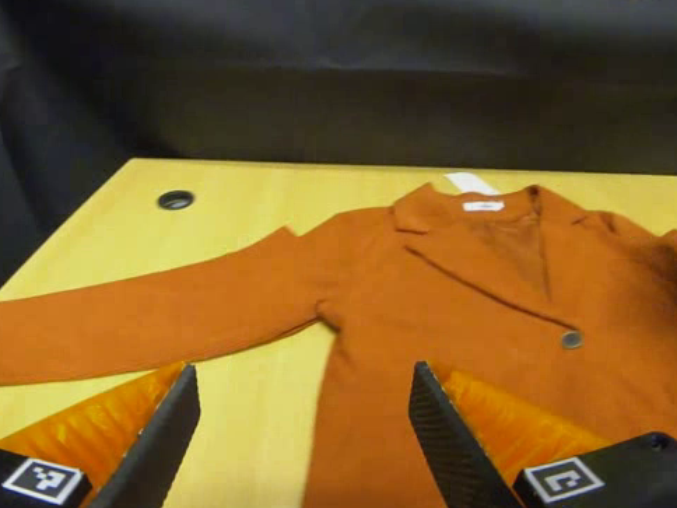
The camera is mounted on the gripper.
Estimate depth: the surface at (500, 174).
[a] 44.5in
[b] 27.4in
b
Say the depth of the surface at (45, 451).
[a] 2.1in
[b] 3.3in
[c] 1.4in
b
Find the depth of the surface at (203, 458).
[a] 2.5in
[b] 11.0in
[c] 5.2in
b
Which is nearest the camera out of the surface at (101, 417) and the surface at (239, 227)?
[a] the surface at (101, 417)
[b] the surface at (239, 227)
a
